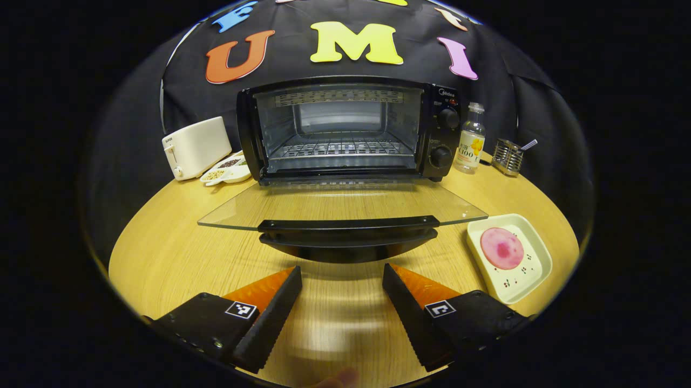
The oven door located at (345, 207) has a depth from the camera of 22.8cm.
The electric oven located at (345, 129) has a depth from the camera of 41.8cm.
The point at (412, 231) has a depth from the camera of 11.3cm.
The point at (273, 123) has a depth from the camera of 25.7cm.
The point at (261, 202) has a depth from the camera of 24.5cm.
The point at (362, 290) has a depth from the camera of 12.9cm.
